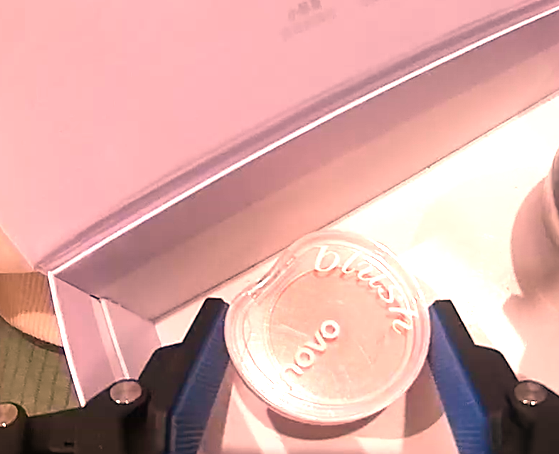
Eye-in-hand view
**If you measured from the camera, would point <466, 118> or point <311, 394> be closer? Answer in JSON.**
{"answer": "point <311, 394>"}

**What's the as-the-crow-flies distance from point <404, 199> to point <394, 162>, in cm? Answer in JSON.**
{"answer_cm": 1.8}

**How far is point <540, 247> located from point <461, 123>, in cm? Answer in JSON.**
{"answer_cm": 5.2}

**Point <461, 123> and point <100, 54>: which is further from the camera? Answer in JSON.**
{"answer": "point <461, 123>"}

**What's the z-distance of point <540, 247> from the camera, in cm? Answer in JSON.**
{"answer_cm": 13.2}

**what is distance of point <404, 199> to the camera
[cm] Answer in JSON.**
{"answer_cm": 14.9}

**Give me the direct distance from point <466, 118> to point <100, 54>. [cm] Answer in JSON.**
{"answer_cm": 11.5}

